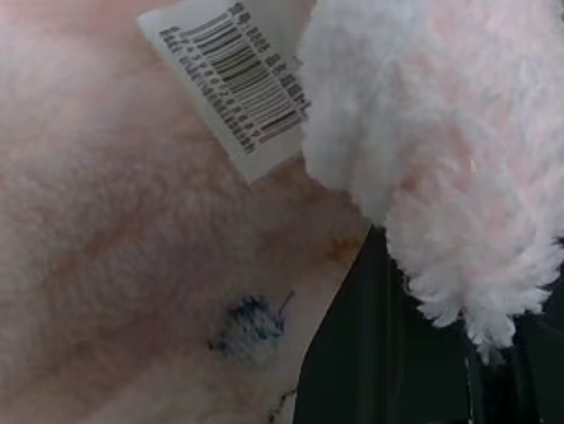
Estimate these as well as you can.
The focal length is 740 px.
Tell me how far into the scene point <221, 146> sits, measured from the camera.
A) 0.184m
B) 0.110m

B

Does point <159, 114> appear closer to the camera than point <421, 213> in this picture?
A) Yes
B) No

B

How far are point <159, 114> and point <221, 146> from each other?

0.011m

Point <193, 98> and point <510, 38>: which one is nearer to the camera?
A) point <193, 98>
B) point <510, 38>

B

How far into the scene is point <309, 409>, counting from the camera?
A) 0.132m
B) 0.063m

B

